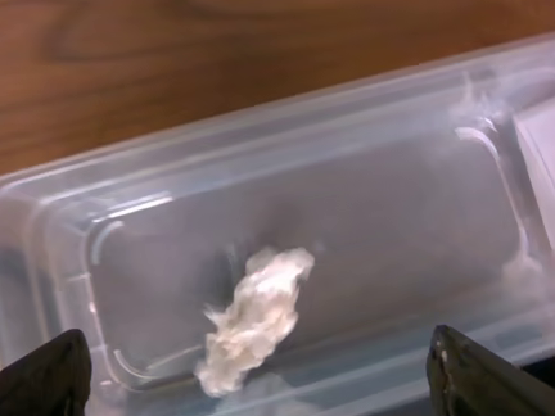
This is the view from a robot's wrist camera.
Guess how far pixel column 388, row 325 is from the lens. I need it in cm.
28.1 centimetres
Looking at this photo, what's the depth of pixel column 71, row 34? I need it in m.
0.283 metres
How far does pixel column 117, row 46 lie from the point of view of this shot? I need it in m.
0.286 metres
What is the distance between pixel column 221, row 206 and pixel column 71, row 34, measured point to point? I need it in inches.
6.4 inches
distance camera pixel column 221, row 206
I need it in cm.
27.6 centimetres
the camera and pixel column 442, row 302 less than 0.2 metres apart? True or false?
false
